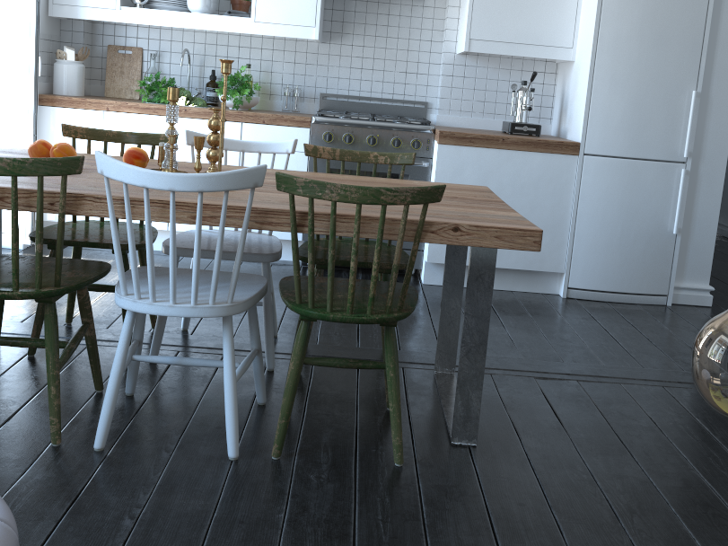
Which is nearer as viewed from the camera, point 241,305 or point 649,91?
point 241,305

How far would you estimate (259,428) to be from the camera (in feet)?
8.24

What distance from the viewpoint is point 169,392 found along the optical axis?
273 cm

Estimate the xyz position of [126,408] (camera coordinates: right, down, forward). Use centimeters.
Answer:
(-75, 43, 258)

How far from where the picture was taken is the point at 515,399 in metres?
2.92

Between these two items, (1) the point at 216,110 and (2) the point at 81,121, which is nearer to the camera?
(1) the point at 216,110

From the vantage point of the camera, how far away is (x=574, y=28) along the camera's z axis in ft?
14.5

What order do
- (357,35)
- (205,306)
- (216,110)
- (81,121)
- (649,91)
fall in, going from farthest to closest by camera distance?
1. (357,35)
2. (81,121)
3. (649,91)
4. (216,110)
5. (205,306)

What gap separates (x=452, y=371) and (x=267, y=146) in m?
1.18

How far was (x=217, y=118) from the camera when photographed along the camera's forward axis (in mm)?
2709

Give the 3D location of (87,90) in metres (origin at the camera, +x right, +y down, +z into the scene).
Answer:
(-1.75, -1.15, 4.96)

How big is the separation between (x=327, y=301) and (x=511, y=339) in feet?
5.33

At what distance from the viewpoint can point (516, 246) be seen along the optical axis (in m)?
2.21

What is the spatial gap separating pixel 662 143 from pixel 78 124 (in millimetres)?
3305

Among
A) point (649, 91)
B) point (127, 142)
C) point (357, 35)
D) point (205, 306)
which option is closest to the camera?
point (205, 306)

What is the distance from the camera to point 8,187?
2176mm

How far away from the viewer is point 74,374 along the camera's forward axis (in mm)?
2826

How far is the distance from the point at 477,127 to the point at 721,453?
110 inches

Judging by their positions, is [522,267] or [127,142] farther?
[522,267]

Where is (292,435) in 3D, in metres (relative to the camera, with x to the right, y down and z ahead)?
(-0.22, 0.50, 2.48)

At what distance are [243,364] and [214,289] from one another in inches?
13.5

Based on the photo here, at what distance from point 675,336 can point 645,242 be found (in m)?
0.68

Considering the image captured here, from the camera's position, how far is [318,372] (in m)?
3.03
